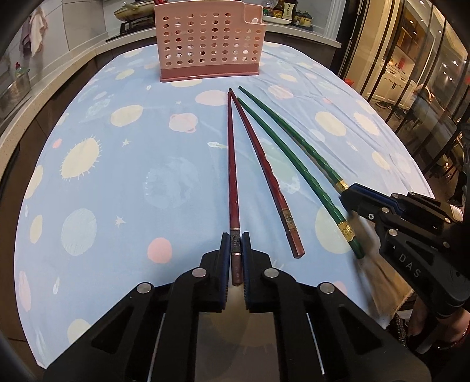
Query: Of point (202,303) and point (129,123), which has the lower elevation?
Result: point (129,123)
